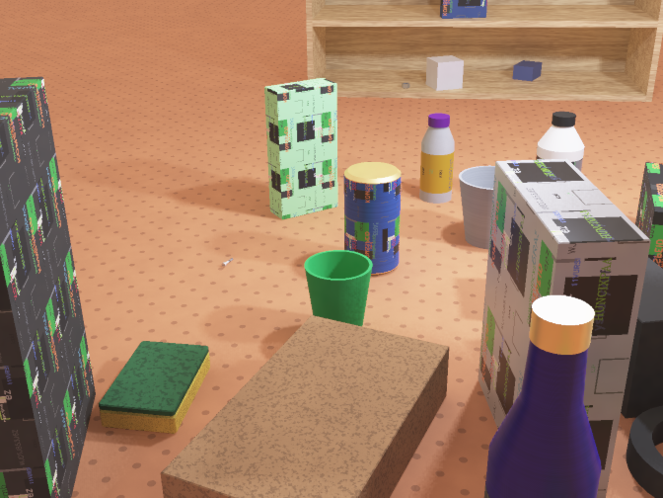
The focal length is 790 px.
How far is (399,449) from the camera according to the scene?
1.995 ft

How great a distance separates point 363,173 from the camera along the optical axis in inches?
35.76

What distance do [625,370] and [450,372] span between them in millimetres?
226

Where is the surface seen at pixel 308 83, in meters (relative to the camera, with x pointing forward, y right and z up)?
(1.063, -0.031, 0.221)

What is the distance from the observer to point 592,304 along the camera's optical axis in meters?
0.532

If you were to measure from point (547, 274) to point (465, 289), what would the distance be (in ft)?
1.237

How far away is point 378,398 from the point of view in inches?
24.91

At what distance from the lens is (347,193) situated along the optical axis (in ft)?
2.997

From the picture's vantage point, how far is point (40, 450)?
0.531 m

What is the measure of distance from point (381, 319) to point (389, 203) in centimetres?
13.9

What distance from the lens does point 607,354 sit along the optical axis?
0.550 metres

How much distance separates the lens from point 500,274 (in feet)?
2.145

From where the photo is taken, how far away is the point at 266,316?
85.9 centimetres

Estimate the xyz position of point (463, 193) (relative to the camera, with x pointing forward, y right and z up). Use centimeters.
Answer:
(99.4, 16.4, 6.9)

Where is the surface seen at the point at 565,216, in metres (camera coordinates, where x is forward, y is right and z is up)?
(0.549, 0.161, 0.022)
